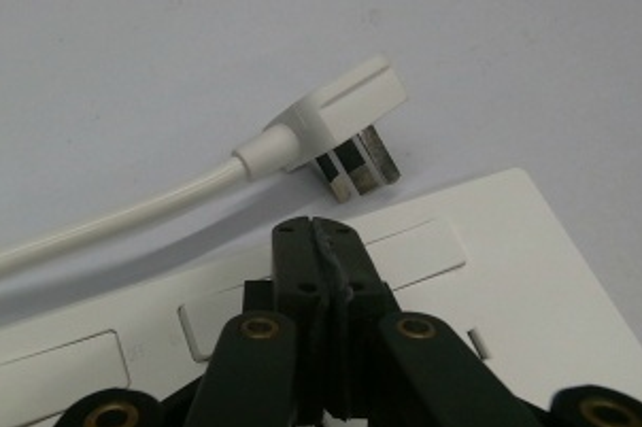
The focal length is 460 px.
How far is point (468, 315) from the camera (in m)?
0.11
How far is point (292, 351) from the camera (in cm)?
6.8
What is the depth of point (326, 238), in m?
0.10
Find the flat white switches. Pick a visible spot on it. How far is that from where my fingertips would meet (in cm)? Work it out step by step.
Where the fingertips would meet: at (319, 263), depth: about 11.2 cm
Flat white switches: at (411, 253), depth: about 11.9 cm
Ahead = object depth - fingertip depth = 11.9 - 11.2 = 0.7 cm
Right of the fingertips: about 2.4 cm
Down from the fingertips: about -0.2 cm
Distance = sqrt(ahead^2 + right^2 + down^2) = sqrt(0.7^2 + 2.4^2 + (-0.2)^2) = 2.5 cm
